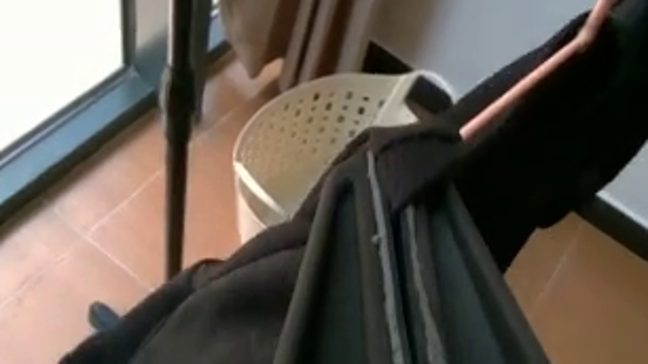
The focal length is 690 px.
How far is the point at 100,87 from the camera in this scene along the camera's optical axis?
1.51 metres

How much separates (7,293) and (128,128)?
1.466 feet

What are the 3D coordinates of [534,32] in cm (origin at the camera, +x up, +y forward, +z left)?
(30.4, 139.4, -42.8)

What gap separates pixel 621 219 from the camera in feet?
5.08

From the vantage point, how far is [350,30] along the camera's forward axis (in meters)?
1.49

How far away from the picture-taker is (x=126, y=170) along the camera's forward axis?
57.97 inches

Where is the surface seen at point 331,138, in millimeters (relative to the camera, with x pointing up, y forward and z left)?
(91, 1424, -15)

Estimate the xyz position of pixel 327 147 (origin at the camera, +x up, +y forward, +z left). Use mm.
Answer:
(75, 1455, -7)

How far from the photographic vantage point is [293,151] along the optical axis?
1.41 meters

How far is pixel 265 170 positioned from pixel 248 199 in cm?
27.1

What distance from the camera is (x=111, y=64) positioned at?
4.930ft

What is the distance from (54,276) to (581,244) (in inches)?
45.16

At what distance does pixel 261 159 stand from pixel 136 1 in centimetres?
38.7

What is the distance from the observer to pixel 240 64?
170.0 centimetres

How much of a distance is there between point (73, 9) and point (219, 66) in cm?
43.5

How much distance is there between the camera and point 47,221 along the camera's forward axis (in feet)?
4.50

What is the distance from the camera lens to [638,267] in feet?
5.14

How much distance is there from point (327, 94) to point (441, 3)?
34.9 cm
